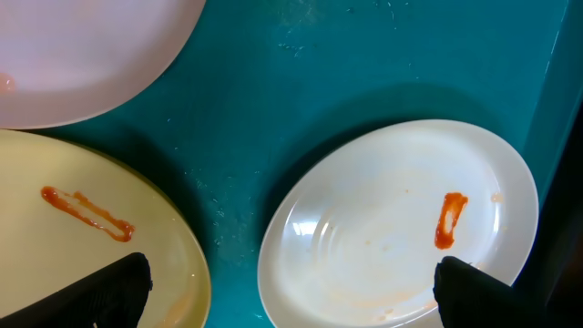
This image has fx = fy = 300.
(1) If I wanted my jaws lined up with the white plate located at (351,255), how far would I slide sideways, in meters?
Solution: For the white plate located at (351,255): 0.041 meters to the right.
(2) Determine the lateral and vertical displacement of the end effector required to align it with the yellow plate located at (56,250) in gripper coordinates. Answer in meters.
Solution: To center the yellow plate located at (56,250) on the tool axis, the gripper moves 0.138 meters to the left and 0.048 meters down.
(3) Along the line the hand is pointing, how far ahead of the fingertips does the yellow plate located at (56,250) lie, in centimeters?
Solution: Close to 6.0 centimeters.
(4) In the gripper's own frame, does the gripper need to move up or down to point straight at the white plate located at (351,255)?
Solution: For pointing at the white plate located at (351,255), the required vertical shift in the gripper frame is down.
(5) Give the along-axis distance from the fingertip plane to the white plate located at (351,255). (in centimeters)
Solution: Approx. 8.4 centimeters.
